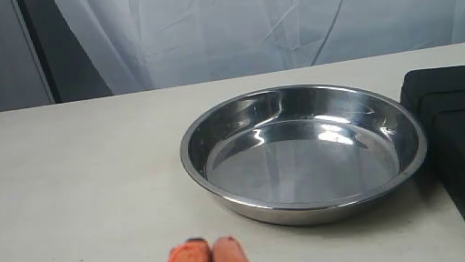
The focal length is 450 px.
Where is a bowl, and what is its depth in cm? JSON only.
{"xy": [303, 149], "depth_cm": 49.6}
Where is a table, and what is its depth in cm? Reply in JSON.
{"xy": [54, 188], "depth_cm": 50.4}
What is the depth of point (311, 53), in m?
0.778
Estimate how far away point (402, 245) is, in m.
0.359
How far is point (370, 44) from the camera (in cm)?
76.7
